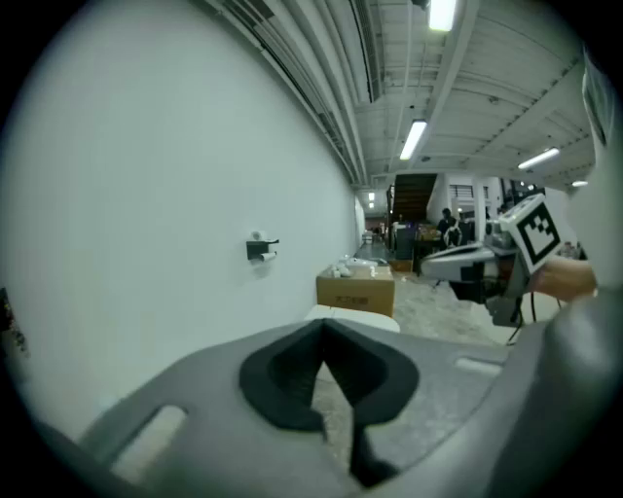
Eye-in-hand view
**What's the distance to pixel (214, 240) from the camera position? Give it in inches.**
21.1 inches.

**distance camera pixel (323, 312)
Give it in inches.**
46.6 inches.

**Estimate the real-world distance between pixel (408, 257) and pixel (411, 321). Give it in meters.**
2.439 meters.

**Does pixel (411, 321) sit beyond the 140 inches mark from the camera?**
No.

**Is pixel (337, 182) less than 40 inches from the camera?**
No.

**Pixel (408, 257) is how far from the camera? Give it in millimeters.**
3508 millimeters.

